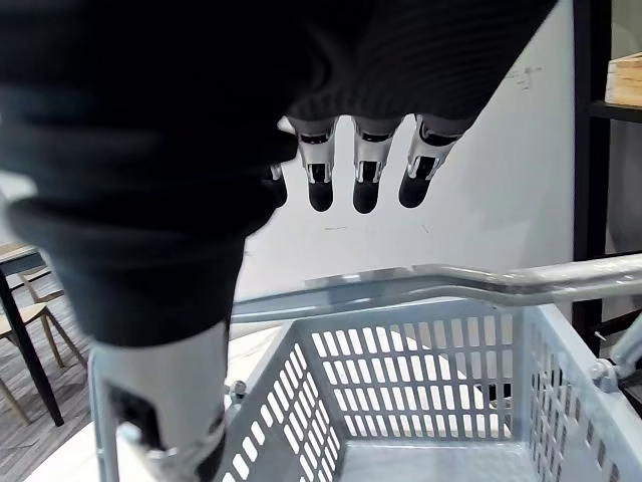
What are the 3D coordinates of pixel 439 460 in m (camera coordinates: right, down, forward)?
(0.146, 0.238, 0.347)

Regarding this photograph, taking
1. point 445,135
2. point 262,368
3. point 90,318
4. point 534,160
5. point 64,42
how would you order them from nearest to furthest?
point 64,42 → point 90,318 → point 445,135 → point 262,368 → point 534,160

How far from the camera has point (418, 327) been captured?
330 millimetres

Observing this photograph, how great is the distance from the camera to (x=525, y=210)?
2.072 feet

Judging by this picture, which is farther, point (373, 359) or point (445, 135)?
point (373, 359)

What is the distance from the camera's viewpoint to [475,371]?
33.5 centimetres

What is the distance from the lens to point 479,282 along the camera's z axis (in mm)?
147

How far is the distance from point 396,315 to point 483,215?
448 millimetres

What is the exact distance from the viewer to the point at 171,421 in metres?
0.077

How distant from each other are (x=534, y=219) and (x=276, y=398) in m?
0.642

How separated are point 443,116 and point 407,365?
12.26 inches

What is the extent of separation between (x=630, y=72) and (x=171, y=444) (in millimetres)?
774

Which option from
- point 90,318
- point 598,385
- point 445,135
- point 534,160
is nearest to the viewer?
point 90,318

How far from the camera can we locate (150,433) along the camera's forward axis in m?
0.077

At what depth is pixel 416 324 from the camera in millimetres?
328

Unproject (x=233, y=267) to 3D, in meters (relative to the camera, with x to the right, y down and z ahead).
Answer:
(-0.018, 0.003, 0.070)

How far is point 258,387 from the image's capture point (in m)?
0.275

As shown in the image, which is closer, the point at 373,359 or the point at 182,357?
the point at 182,357

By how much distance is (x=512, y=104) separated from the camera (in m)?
0.568

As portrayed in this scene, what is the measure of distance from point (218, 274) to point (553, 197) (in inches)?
30.01

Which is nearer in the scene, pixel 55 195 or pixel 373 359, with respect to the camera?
pixel 55 195

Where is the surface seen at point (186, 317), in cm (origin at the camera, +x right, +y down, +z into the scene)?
(-2.8, 1.4, 6.7)

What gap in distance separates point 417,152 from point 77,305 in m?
0.145
